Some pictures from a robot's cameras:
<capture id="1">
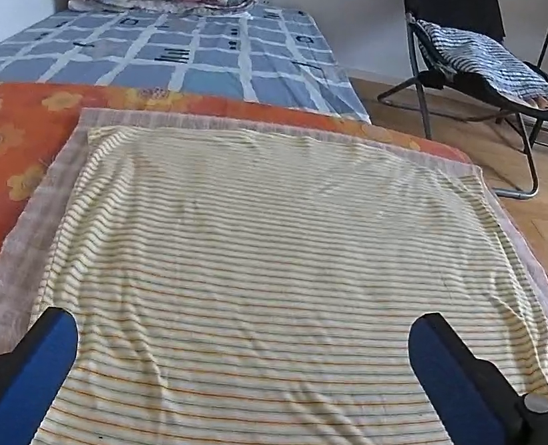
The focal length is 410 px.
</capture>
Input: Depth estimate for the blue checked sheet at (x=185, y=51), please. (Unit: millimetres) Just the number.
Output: 965
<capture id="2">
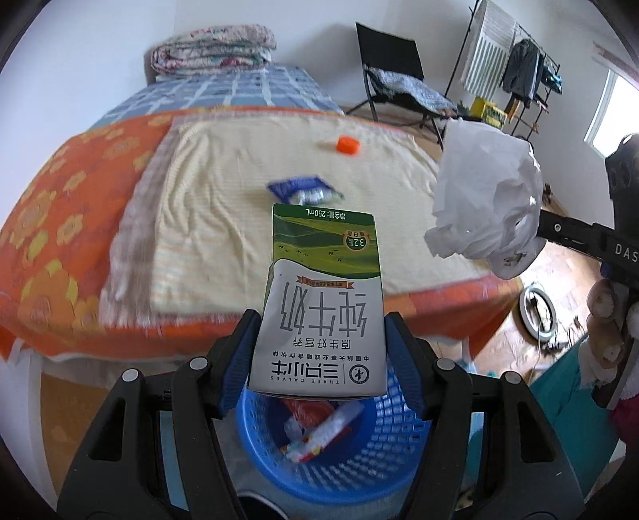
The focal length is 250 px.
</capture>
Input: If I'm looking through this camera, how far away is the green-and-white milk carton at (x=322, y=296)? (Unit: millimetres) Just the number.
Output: 114
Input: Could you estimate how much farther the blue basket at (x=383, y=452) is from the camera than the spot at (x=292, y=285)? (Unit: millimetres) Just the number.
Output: 155
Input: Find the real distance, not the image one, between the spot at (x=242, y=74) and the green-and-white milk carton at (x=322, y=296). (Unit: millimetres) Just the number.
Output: 1477
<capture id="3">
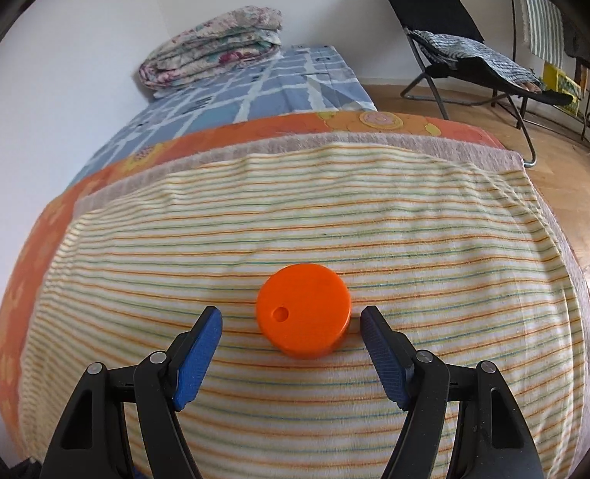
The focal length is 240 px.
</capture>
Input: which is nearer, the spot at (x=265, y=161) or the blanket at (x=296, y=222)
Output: blanket at (x=296, y=222)
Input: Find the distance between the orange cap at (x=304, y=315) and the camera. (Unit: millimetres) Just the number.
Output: 104
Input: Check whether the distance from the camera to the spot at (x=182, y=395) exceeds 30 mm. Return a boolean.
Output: true
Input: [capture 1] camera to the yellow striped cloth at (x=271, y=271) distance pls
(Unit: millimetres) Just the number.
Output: 390
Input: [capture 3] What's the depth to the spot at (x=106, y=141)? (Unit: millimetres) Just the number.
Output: 731
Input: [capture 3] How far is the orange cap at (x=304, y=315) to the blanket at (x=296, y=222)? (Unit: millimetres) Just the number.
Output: 77
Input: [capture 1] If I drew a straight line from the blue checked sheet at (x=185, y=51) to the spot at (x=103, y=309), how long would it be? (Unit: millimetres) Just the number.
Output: 827
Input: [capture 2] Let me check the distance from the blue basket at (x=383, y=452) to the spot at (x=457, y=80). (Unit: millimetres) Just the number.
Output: 2292
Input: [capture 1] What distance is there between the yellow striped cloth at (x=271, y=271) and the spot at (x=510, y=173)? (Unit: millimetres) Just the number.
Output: 1469
